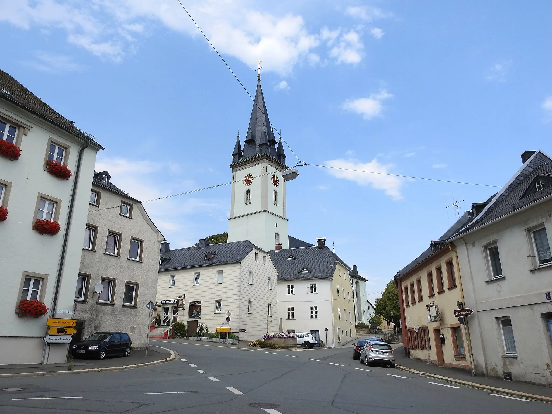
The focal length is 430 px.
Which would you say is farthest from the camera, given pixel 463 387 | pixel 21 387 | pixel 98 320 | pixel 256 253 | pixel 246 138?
pixel 246 138

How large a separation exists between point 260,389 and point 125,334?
1258 centimetres

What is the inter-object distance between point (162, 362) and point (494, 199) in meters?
16.3

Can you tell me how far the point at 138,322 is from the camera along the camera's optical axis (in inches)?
994

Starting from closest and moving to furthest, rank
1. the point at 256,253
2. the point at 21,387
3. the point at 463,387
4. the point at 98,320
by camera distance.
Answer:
1. the point at 21,387
2. the point at 463,387
3. the point at 98,320
4. the point at 256,253

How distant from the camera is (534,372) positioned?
13.8 metres

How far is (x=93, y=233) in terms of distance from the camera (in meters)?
23.2

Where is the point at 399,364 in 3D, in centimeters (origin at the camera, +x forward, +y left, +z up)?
(2402, -696, -886)

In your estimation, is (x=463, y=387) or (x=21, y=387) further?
(x=463, y=387)

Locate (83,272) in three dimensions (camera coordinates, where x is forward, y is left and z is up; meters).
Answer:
(22.25, 10.06, -3.41)

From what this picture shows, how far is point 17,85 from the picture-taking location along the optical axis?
21.0 m

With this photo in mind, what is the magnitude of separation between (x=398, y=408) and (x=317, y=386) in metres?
3.77

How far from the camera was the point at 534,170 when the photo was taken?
1856cm

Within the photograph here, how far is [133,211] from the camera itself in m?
26.0

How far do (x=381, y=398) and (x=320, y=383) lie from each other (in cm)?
322

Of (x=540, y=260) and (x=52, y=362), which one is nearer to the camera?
(x=540, y=260)

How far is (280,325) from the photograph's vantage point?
49.5 m

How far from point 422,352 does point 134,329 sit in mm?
16962

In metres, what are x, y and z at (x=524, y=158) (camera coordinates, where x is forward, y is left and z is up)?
(20.70, -12.08, 2.34)

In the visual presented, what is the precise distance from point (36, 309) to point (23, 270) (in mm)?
1622

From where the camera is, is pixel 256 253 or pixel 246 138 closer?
pixel 256 253

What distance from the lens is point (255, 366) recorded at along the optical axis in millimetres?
18453

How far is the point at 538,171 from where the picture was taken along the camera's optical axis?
1777cm
